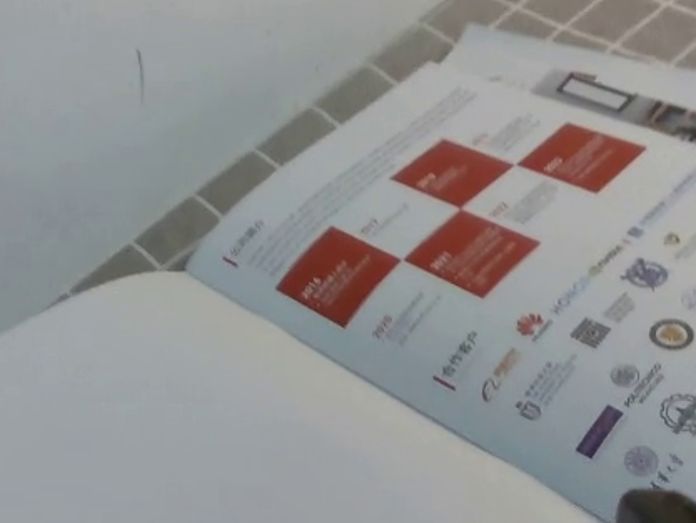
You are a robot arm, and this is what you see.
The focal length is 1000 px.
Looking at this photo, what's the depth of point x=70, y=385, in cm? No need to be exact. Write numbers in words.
Fifty centimetres

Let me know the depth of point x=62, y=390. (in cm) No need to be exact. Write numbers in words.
Forty-nine centimetres

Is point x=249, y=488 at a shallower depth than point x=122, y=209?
Yes

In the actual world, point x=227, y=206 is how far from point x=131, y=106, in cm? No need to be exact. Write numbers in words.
Nine centimetres

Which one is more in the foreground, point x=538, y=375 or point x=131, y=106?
Point x=538, y=375

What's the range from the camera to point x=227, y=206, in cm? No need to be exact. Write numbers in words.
Sixty-four centimetres

